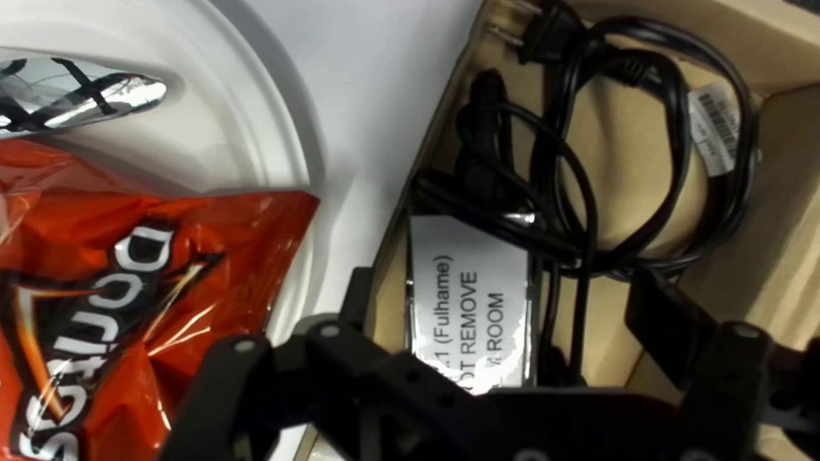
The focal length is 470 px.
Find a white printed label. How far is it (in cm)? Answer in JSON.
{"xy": [471, 287], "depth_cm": 16.5}
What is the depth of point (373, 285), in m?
0.145
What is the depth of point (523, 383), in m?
0.171
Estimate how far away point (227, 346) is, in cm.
10.6
